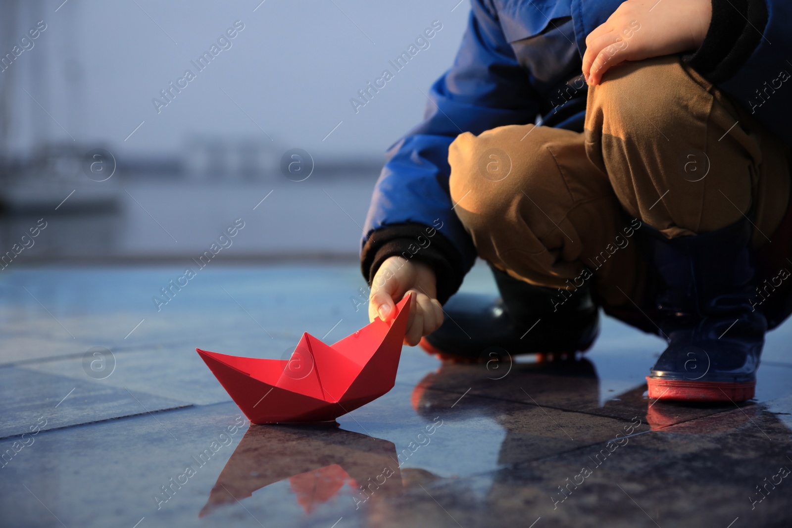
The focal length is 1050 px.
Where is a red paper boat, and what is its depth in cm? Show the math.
Position in the image: (315, 373)
Opposite edges: (229, 394), (400, 353)
Size in the image = √((400 − 229)² + (394 − 353)²) = 176 px
Real size ≈ 14.5 cm
Distance from the camera = focal length × real size / size in the image = 1050 × 14.5 / 176 = 86.5 cm
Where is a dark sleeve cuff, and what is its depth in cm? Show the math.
Position in the image: (417, 250)
Opposite edges: (367, 240), (463, 268)
Size in the image = √((463 − 367)² + (268 − 240)²) = 100 px
Real size ≈ 9.3 cm
Distance from the camera = focal length × real size / size in the image = 1050 × 9.3 / 100 = 97.7 cm
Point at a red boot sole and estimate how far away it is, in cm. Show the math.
Position in the image: (699, 390)
Opposite edges: (649, 389), (753, 392)
Size in the image = √((753 − 649)² + (392 − 389)²) = 104 px
Real size ≈ 9.0 cm
Distance from the camera = focal length × real size / size in the image = 1050 × 9.0 / 104 = 90.9 cm
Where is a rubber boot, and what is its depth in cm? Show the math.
Position in the image: (707, 316)
Opposite edges: (707, 234), (707, 401)
Size in the image = 401 − 234 = 167 px
Real size ≈ 14.9 cm
Distance from the camera = focal length × real size / size in the image = 1050 × 14.9 / 167 = 93.7 cm
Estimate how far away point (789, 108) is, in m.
0.867
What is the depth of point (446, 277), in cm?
98.7
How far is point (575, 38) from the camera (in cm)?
95.3
